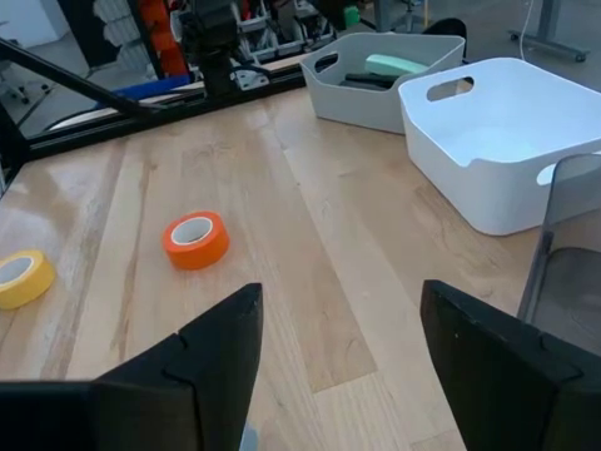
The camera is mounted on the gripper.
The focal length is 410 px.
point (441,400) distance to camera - 0.25 meters.
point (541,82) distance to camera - 0.41 meters.
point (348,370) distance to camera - 0.28 meters.
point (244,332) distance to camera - 0.08 meters.
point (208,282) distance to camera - 0.38 meters.
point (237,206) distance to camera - 0.46 meters.
